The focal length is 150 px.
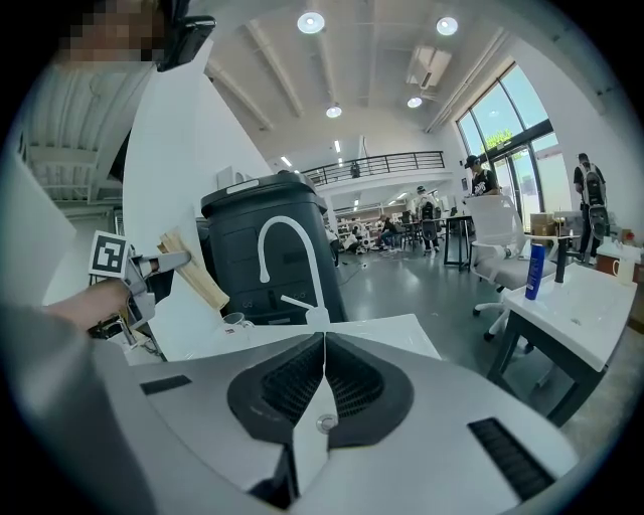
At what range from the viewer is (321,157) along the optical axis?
513.7 cm

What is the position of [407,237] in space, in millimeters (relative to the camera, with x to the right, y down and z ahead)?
(2401, -597, 4130)

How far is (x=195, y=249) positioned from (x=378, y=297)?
177.6 cm

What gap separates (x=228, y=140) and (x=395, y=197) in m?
5.50

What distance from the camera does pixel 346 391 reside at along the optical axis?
75 mm

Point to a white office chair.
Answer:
[501, 250]

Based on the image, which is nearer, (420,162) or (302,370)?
(302,370)

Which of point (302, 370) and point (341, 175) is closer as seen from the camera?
point (302, 370)

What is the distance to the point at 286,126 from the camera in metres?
4.35

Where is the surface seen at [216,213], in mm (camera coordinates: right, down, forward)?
(-461, -189, 550)

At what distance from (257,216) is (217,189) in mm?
1635

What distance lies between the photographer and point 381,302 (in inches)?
63.46

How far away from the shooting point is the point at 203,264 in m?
0.53

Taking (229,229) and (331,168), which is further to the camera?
(331,168)

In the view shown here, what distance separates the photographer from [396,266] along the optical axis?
2.67 m

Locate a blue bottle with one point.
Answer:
(533,273)

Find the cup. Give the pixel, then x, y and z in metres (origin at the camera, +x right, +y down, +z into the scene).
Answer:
[233,320], at (-0.284, 0.194, 0.411)

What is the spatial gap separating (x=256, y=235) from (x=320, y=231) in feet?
0.88

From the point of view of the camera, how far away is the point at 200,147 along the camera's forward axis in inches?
49.58

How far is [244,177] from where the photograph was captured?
1793 millimetres
